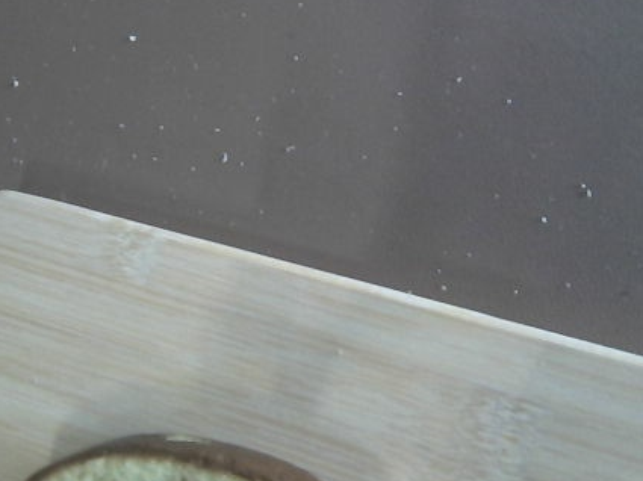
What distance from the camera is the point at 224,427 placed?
0.20 meters

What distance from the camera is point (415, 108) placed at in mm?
207

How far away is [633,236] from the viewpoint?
19.4cm

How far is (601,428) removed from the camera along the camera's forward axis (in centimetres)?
18.1

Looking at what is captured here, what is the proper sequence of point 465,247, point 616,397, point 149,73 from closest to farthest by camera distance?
1. point 616,397
2. point 465,247
3. point 149,73

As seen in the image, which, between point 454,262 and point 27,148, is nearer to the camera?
point 454,262

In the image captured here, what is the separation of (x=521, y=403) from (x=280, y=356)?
0.213ft

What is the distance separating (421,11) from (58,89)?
0.12 m

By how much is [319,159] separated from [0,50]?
0.12 meters

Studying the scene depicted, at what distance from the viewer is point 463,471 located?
0.19m

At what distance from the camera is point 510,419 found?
0.607 feet

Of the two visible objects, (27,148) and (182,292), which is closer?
(182,292)

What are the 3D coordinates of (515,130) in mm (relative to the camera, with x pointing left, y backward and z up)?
(-56, -201, 32)

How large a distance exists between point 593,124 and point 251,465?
13.3cm

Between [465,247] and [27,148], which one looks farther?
[27,148]

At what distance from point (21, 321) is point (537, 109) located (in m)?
0.17

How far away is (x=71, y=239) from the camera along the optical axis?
0.21 meters

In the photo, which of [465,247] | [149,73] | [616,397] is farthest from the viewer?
[149,73]

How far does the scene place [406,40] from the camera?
20.8 cm

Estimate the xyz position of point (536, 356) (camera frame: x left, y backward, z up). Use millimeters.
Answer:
(-56, -184, -30)

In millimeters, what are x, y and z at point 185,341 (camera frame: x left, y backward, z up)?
(39, -203, -29)

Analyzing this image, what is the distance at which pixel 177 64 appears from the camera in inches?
8.76

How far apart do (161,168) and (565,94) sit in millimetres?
125
